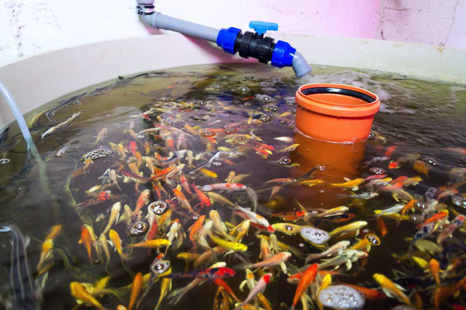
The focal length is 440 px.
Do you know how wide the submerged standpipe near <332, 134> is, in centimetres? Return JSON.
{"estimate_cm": 16}
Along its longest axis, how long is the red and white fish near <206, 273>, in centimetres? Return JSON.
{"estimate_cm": 10}
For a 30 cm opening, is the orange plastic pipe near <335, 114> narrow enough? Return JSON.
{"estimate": true}
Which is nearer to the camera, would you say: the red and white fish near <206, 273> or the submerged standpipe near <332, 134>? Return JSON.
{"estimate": "red and white fish"}
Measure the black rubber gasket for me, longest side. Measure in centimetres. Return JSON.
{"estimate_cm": 17}
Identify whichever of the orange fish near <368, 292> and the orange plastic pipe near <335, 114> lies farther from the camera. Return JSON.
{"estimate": "orange plastic pipe"}
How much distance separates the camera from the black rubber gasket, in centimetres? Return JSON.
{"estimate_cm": 105}
